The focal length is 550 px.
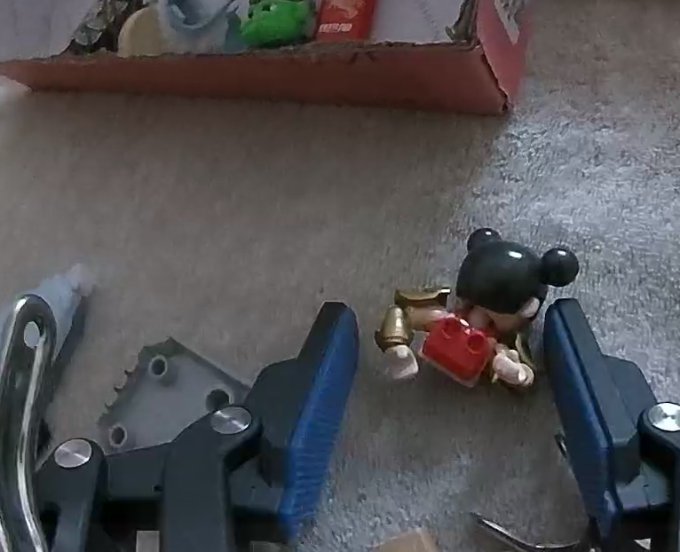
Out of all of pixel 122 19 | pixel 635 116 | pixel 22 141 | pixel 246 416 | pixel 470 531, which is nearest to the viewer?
pixel 246 416

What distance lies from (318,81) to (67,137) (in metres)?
0.147

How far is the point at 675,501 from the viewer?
5.9 centimetres

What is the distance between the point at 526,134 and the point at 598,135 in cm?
2.1

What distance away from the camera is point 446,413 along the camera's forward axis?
122mm

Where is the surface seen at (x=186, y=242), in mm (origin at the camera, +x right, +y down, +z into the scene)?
(-50, -9, 173)

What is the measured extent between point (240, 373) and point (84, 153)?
136 mm

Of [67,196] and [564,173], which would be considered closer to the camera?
[564,173]

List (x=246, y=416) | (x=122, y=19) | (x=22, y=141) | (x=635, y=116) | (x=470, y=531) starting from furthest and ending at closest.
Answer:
(x=22, y=141) → (x=122, y=19) → (x=635, y=116) → (x=470, y=531) → (x=246, y=416)

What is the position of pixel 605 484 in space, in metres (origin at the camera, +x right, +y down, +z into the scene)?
(0.037, 0.033, 0.070)

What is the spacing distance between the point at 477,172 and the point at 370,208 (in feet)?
0.105

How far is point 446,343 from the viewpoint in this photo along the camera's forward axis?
11.3cm

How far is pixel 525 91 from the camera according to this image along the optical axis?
155 mm

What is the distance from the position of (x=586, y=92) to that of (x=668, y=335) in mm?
81

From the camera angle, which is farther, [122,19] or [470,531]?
[122,19]

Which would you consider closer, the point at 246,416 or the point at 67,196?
the point at 246,416

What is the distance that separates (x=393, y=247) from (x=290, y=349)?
0.039m

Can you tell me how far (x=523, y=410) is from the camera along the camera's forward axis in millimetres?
116

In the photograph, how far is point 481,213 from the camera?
141mm

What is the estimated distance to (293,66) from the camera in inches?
5.62

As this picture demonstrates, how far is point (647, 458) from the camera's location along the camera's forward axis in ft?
0.238

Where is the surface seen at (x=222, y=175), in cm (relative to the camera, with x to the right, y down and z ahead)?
(-4.1, -3.3, 18.1)

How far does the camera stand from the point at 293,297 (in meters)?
0.150
